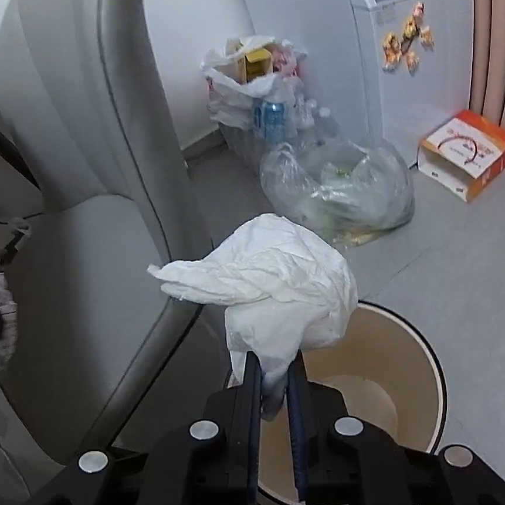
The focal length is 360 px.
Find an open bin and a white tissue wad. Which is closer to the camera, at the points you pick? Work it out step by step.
Open bin: pixel (379, 387), depth ≈ 54.5 cm
White tissue wad: pixel (279, 287), depth ≈ 13.5 cm
Depths: 13.5 < 54.5
Closer to the camera: white tissue wad
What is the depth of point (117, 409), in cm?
40.5
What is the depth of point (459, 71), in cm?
83.8
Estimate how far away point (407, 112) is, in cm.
83.3
